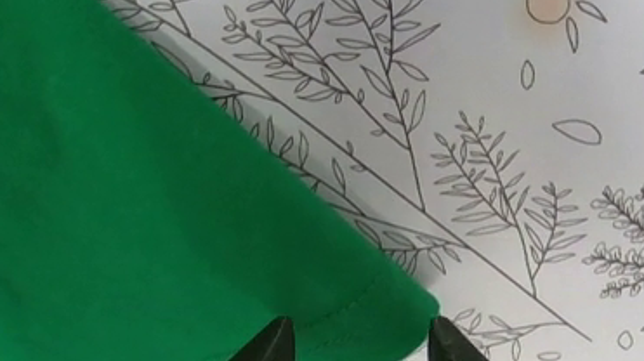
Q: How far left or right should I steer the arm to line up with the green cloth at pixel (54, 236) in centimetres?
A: Roughly 6.7 centimeters to the left.
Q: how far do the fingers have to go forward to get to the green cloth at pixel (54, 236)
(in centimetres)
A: 1.5 centimeters ahead.
